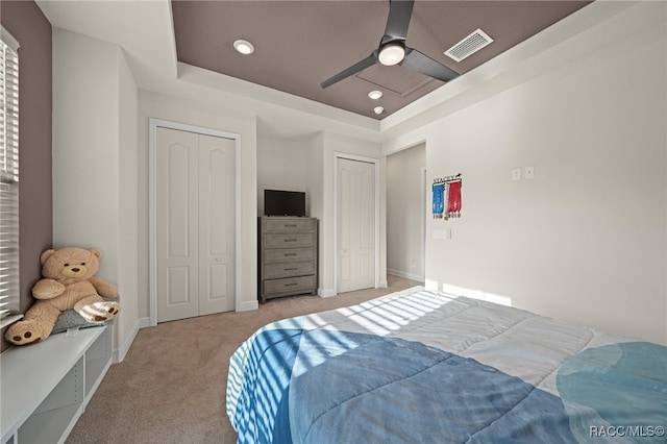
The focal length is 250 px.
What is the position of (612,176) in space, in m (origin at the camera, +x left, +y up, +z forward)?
(-2.26, 0.37, 2.01)

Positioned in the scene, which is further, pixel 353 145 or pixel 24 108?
pixel 353 145

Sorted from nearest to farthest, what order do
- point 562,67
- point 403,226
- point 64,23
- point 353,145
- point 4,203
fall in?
point 4,203 → point 64,23 → point 562,67 → point 353,145 → point 403,226

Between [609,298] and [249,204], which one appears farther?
[249,204]

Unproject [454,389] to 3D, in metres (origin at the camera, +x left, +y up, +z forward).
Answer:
(-0.40, -0.55, 0.81)

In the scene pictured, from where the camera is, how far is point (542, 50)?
83.8 inches

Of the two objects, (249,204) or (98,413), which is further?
(249,204)

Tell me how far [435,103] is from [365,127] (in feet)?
3.59

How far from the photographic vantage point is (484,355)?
1025 millimetres

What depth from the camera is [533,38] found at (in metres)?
2.11

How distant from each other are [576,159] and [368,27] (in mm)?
2161

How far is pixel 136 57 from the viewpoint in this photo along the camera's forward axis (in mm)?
2189

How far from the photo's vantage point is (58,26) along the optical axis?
183cm

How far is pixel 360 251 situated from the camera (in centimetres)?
433

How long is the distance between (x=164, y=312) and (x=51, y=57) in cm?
246

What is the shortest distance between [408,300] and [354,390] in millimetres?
1056

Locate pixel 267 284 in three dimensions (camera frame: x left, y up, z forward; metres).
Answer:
(0.96, -0.90, 3.60)

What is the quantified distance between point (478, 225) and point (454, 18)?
2.06 meters

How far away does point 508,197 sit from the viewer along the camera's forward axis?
2.66 metres

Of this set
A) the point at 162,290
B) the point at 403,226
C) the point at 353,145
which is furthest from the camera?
the point at 403,226

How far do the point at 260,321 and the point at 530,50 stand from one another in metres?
3.79

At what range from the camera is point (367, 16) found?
1.96 meters

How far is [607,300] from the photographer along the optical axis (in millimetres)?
2014
